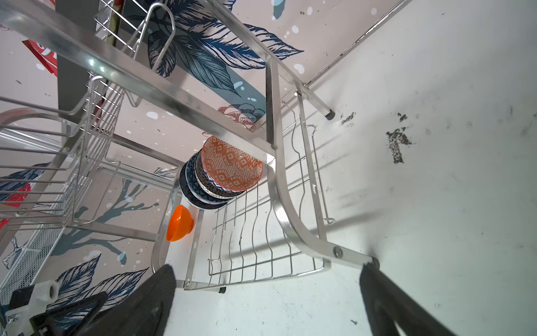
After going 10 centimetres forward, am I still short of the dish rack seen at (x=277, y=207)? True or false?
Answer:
false
